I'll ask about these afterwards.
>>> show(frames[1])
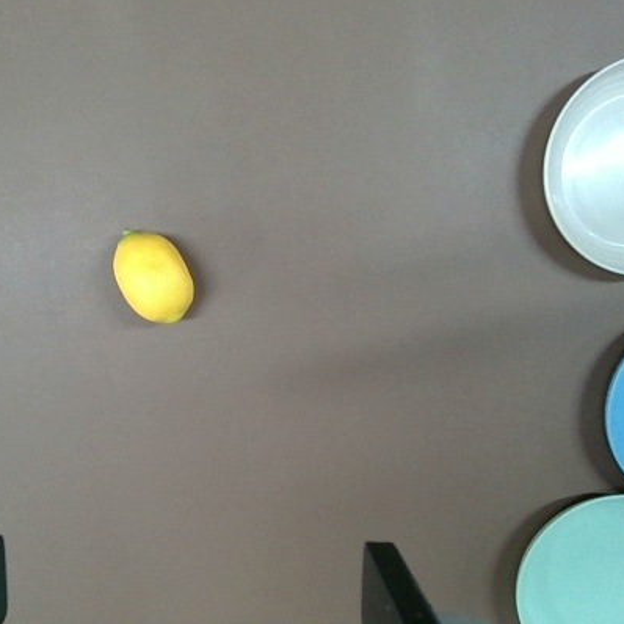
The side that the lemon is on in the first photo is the left.
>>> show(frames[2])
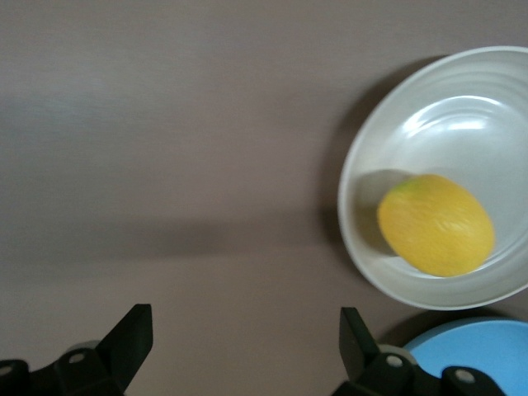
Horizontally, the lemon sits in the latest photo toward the right.
